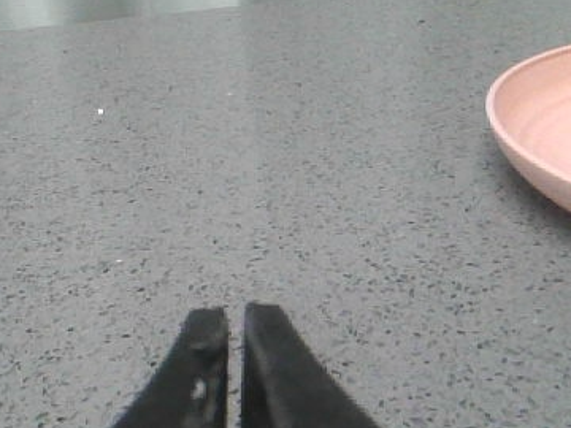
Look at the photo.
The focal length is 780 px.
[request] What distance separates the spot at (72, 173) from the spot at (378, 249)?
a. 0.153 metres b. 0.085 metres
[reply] a
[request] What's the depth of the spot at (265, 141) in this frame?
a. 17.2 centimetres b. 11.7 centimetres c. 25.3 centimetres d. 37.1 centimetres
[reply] d
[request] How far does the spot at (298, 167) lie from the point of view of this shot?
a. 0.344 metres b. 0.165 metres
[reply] a
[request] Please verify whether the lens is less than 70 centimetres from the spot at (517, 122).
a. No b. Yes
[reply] b
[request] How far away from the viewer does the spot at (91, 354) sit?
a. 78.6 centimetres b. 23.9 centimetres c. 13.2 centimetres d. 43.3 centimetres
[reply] b
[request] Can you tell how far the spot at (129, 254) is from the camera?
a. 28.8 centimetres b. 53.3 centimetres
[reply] a
